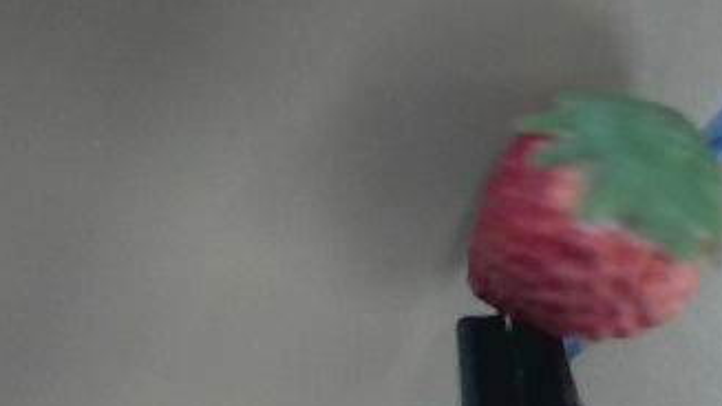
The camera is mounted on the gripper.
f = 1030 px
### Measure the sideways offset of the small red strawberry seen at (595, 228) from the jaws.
Roughly 0.4 inches right.

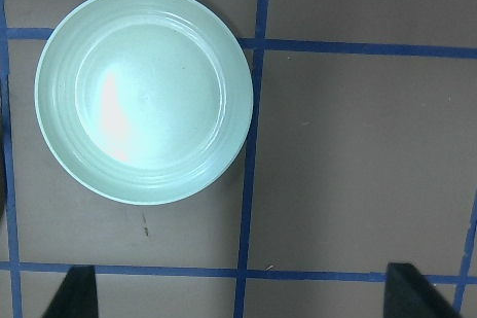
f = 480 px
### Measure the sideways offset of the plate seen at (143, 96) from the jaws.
Roughly 3.0 inches left.

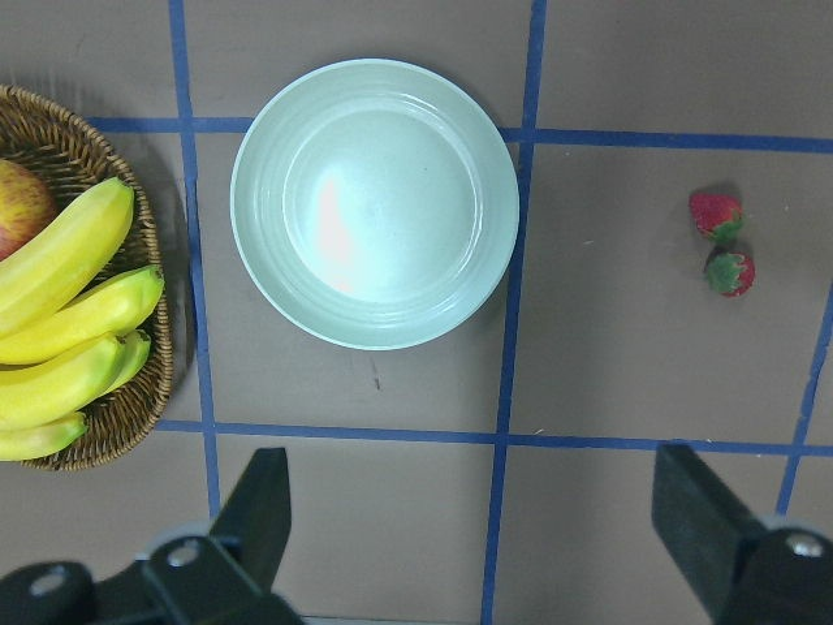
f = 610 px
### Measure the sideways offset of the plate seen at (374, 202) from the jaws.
Roughly 2.2 inches left.

